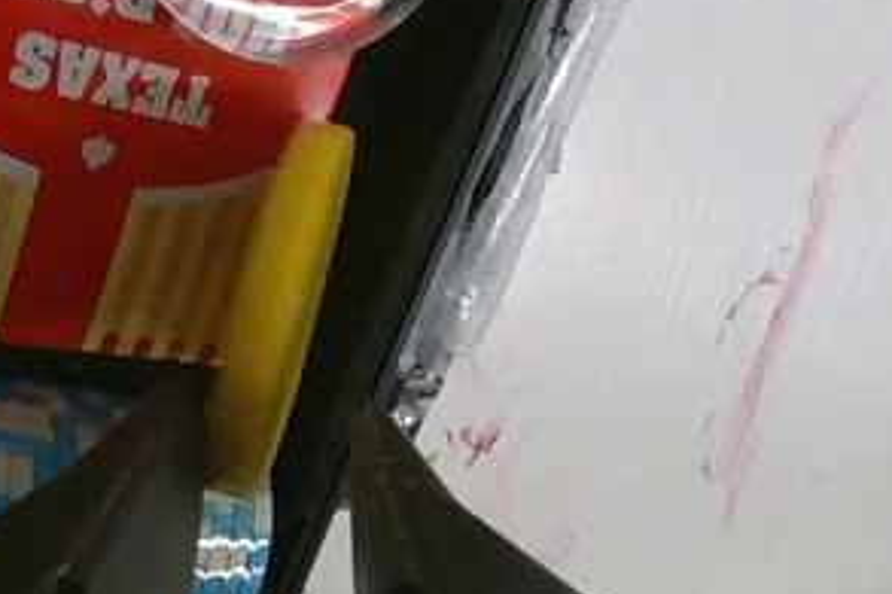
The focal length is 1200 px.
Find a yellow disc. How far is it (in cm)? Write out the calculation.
Position in the image: (290, 242)
Endpoints: (228, 492), (319, 125)
Apparent size = sqrt((319 - 228)^2 + (492 - 125)^2) = 378 px
Physical size: about 4.7 cm
Distance = focal length * physical size / apparent size = 1200 * 4.7 / 378 = 14.9 cm
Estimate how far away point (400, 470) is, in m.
0.119
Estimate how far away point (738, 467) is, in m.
0.298
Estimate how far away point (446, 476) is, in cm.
25.2
